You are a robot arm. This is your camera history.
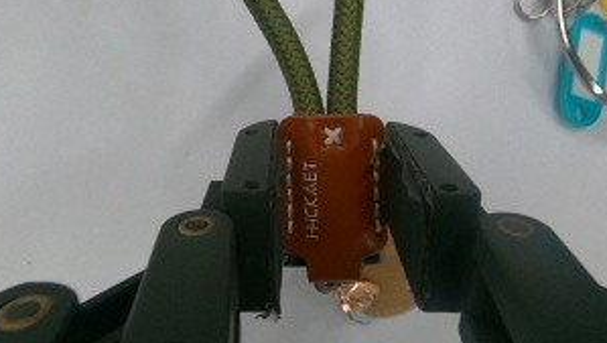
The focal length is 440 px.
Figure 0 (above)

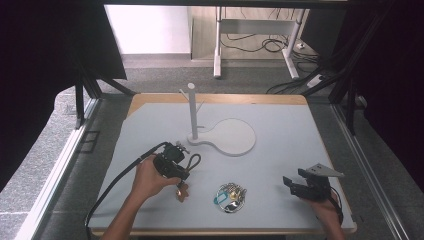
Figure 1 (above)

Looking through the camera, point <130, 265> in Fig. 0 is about 16.4 centimetres away.
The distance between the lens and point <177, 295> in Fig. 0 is 6.1 centimetres.
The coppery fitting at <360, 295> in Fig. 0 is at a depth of 16.8 centimetres.
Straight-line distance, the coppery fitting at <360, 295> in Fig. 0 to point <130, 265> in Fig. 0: 8.7 centimetres.
